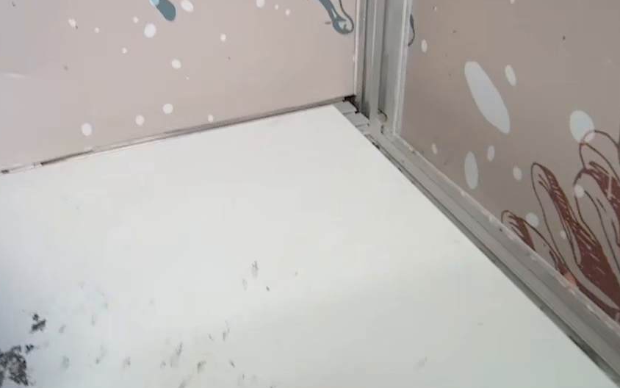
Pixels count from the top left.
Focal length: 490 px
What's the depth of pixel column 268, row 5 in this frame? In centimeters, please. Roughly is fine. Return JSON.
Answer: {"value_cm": 48}
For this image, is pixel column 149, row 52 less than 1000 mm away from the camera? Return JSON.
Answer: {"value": true}
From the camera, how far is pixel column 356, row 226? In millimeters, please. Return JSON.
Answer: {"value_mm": 340}
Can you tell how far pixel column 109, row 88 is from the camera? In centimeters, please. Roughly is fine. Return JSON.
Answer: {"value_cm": 45}
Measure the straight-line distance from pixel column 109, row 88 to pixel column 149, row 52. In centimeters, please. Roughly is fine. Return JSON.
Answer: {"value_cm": 5}
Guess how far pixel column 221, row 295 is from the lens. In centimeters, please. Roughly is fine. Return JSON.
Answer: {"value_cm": 29}
